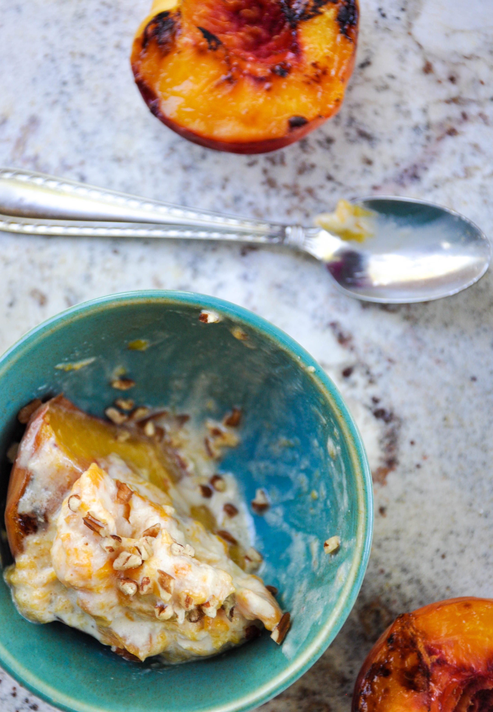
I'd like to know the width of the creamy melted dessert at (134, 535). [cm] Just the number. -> 7.7
